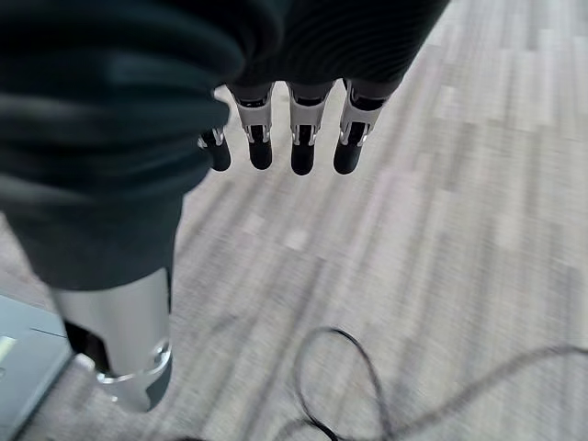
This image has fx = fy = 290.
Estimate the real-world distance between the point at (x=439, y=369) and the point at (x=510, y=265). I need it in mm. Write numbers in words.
Two hundred twenty-four millimetres
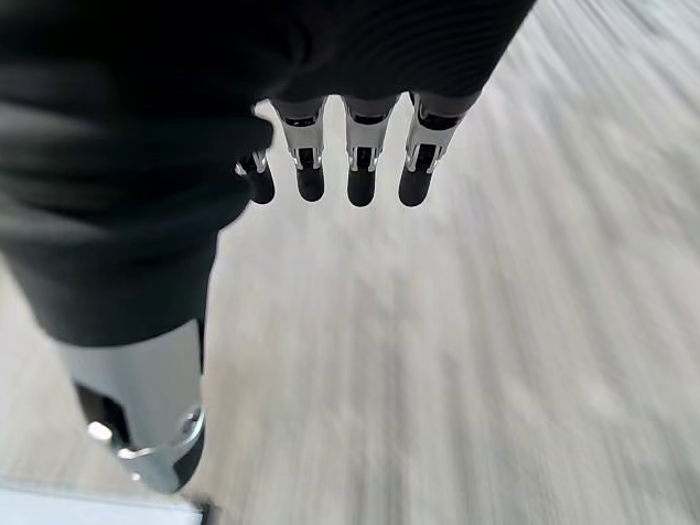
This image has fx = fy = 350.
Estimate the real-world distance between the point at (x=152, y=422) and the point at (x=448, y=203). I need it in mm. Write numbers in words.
Nine hundred one millimetres
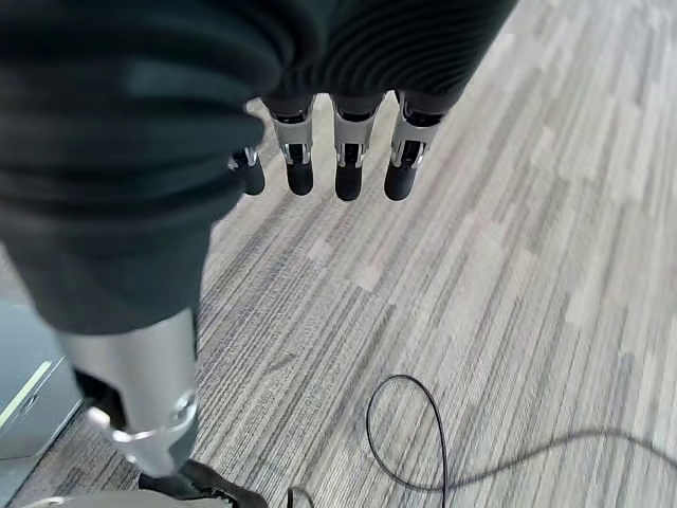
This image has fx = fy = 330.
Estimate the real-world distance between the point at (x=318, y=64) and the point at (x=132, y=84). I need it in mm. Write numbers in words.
Thirty-eight millimetres
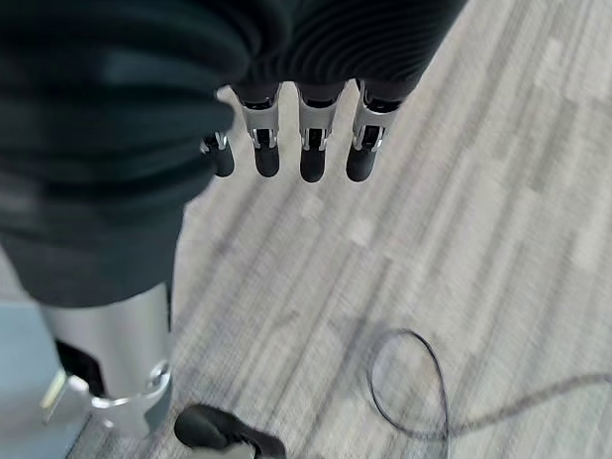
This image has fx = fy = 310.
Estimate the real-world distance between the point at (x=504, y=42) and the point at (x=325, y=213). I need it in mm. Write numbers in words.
Five hundred thirty-five millimetres
